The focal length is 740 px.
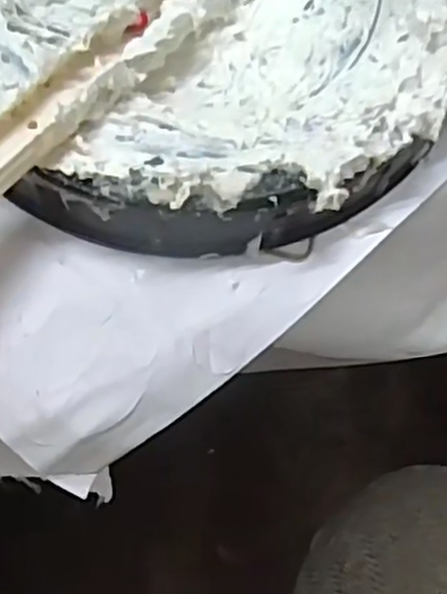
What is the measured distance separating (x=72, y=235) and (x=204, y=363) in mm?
87

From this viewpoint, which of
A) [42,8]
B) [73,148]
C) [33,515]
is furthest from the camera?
[33,515]

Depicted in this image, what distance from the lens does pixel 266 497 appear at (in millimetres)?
1008

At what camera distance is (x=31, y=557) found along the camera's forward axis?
0.86 m

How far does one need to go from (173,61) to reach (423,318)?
228 millimetres

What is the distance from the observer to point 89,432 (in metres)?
0.34

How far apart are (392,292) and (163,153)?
0.17 m

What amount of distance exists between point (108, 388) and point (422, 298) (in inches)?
8.45

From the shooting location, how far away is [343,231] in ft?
1.19

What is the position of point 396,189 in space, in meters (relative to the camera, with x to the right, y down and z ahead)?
(0.085, -0.052, 0.376)

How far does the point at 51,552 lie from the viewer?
876mm

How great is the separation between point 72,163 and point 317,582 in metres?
0.35

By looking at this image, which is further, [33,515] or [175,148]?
[33,515]

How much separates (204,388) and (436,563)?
0.21 meters

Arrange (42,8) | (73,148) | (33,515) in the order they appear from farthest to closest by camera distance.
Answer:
1. (33,515)
2. (42,8)
3. (73,148)

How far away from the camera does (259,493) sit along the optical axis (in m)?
1.00

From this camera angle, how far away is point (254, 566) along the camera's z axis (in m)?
0.98

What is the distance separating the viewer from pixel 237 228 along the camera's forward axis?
33.0 cm

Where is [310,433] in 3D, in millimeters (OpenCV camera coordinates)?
(121, 191, 1030)

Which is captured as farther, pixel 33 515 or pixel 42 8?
pixel 33 515

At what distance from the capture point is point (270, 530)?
100.0 cm

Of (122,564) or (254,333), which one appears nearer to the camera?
(254,333)

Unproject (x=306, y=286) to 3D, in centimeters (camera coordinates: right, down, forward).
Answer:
(3.9, -0.4, 35.7)
